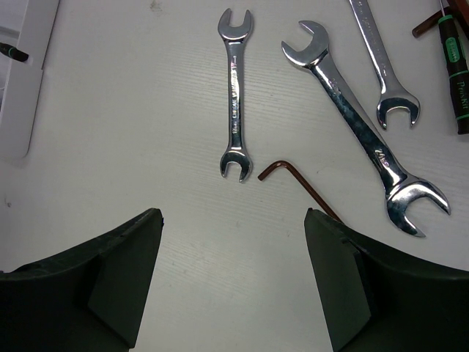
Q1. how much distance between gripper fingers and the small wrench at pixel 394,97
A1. 7.8 inches away.

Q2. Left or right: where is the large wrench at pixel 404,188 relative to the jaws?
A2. Right, judging by the image.

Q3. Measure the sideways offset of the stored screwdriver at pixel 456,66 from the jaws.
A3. Roughly 7.0 inches right.

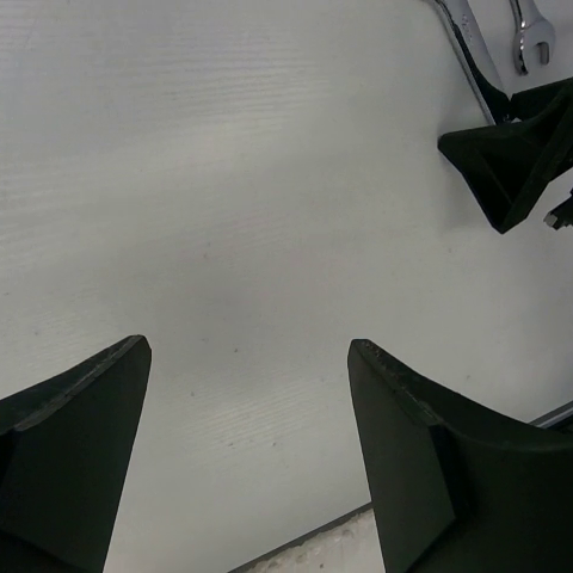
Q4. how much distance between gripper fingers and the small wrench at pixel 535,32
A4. 12.5 inches away.

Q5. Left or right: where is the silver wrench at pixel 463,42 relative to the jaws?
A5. Right, judging by the image.

